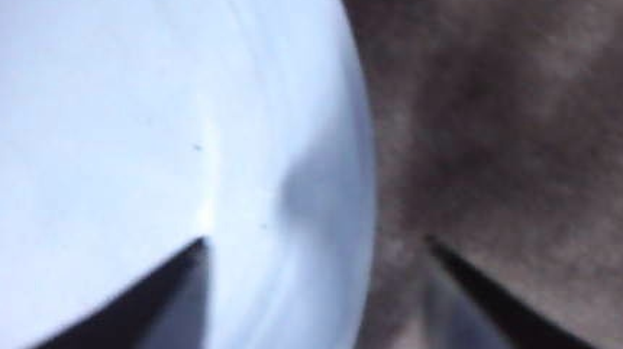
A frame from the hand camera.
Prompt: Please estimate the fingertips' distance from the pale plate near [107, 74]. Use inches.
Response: 2.7

